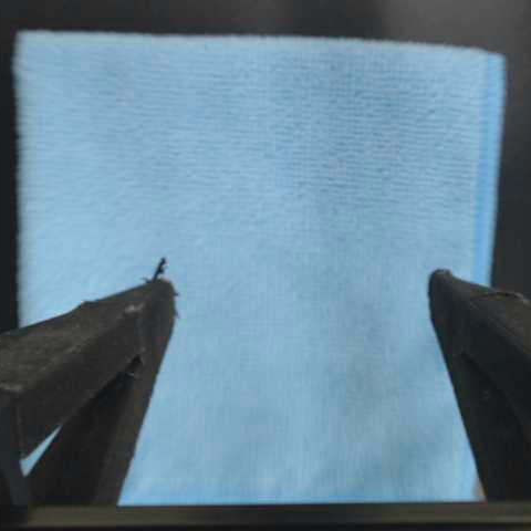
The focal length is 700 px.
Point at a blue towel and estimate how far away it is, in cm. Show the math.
Pixel: (297, 166)
Edges: (19, 266), (489, 276)
Span in pixels = √((489 - 19)² + (276 - 266)²) = 470 px
Real span ≈ 15.1 cm
Depth = focal length · real span / span in pixels = 700 · 15.1 / 470 = 22.5 cm
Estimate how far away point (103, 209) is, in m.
0.22
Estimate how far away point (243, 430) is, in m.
0.23
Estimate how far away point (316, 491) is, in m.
0.23
